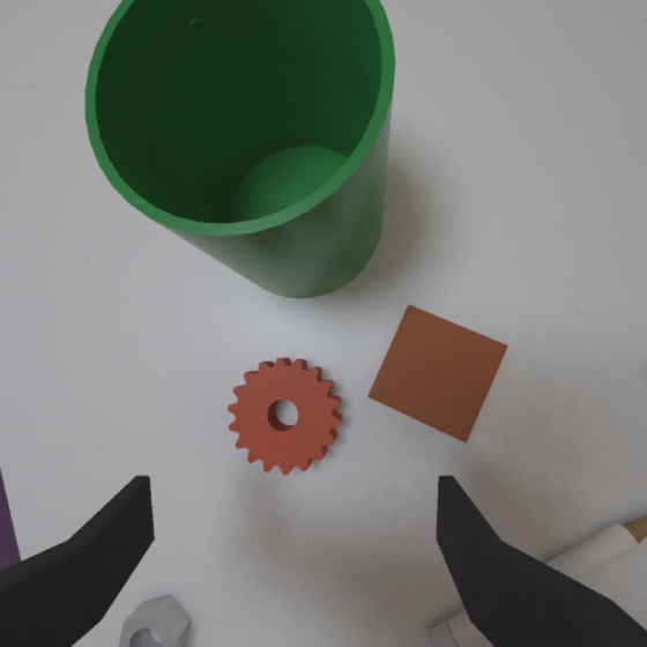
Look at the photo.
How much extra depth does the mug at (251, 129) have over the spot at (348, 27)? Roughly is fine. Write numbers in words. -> Fifty-eight millimetres.
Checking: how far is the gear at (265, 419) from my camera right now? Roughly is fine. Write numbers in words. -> One hundred fifty-eight millimetres.
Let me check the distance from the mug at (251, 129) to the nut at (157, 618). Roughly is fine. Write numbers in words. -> Two hundred eighteen millimetres.
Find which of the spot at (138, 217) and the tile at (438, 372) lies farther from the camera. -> The spot at (138, 217).
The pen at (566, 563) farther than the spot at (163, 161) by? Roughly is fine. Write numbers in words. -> Twenty-one millimetres.
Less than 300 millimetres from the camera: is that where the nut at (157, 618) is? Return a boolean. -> True
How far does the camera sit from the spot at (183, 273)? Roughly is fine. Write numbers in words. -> One hundred eighty-five millimetres.
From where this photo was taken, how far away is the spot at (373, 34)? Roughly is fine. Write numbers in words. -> Eighty-eight millimetres.
